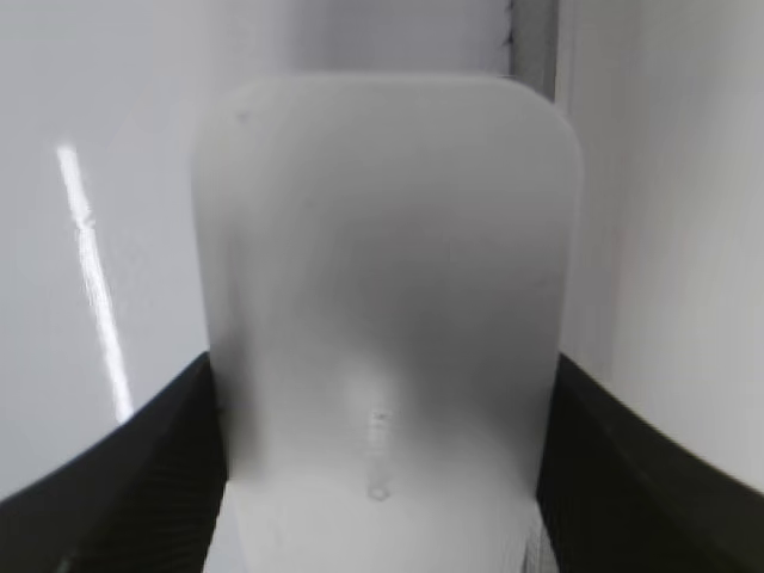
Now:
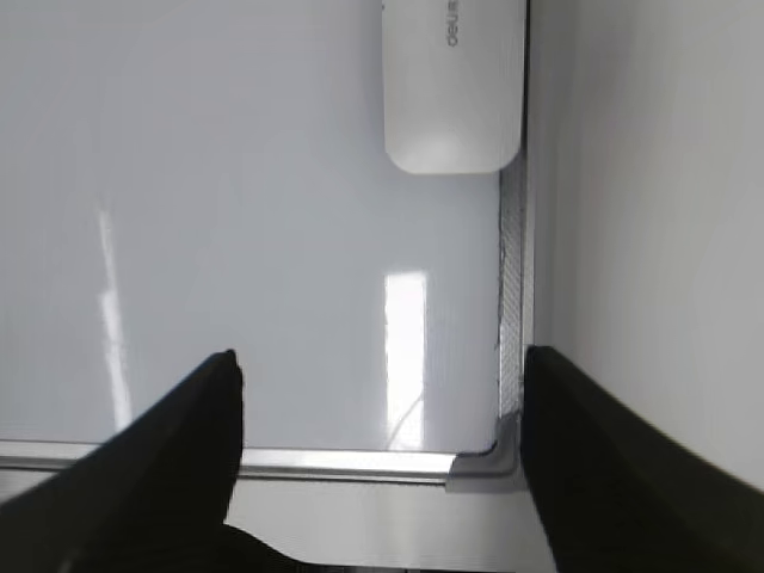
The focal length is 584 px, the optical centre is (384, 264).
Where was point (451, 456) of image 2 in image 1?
out of view
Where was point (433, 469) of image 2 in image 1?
out of view
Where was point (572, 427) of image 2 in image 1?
on the gripper
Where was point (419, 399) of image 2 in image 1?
out of view
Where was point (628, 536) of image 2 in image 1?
on the gripper
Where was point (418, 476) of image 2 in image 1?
out of view
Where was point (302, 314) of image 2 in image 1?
out of view
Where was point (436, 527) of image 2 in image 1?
out of view
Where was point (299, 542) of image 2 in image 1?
out of view
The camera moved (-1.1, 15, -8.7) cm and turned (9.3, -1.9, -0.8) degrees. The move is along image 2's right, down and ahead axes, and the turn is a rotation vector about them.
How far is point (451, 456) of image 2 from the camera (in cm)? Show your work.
Same point in image 1: out of view, so can't triangulate
Estimated depth ≈ 32.1 cm
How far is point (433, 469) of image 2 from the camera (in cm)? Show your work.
Same point in image 1: out of view, so can't triangulate
Estimated depth ≈ 32.4 cm
